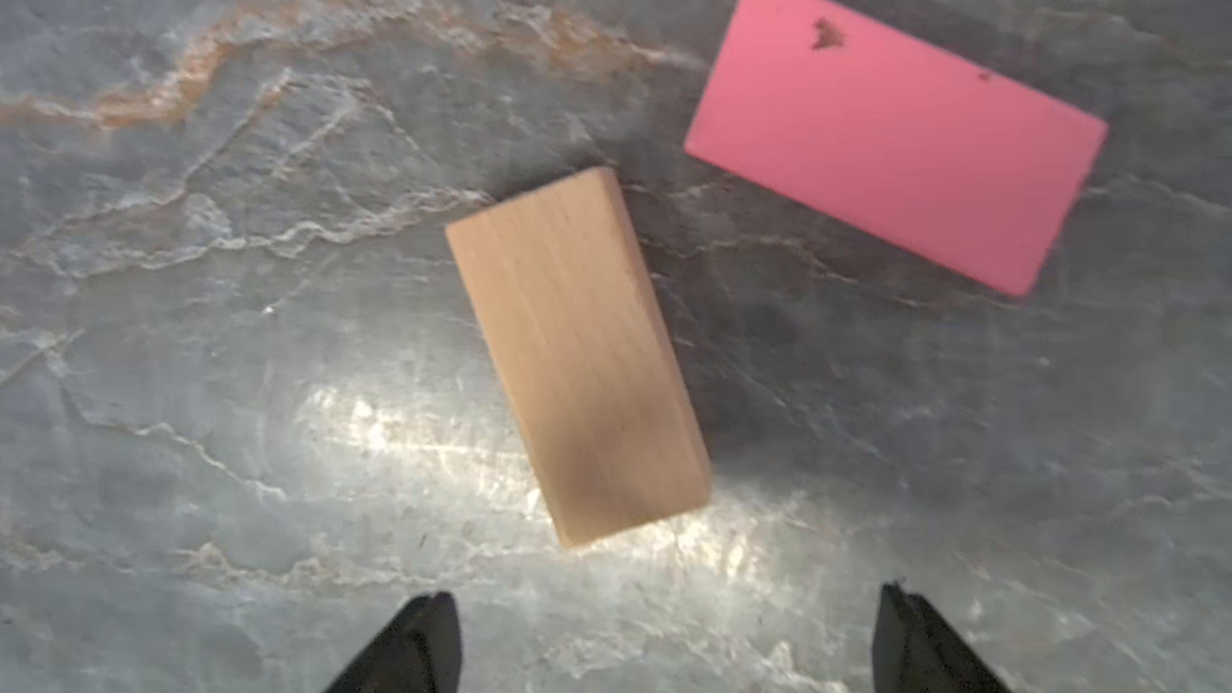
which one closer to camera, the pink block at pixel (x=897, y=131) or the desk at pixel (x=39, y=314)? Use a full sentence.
In the comparison between the pink block at pixel (x=897, y=131) and the desk at pixel (x=39, y=314), the closer to the camera is the pink block.
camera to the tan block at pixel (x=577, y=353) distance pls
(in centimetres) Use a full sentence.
In this image, the depth of the tan block at pixel (x=577, y=353) is roughly 11cm.
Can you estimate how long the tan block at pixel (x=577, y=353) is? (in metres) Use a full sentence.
The longest visible dimension of the tan block at pixel (x=577, y=353) is 0.06m.
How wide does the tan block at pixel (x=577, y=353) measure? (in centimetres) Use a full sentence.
The real-world width of the tan block at pixel (x=577, y=353) is close to 3cm.
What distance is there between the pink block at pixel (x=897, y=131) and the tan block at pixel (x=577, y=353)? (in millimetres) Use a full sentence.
Taking depth into account, the pink block at pixel (x=897, y=131) and the tan block at pixel (x=577, y=353) are 63mm apart.
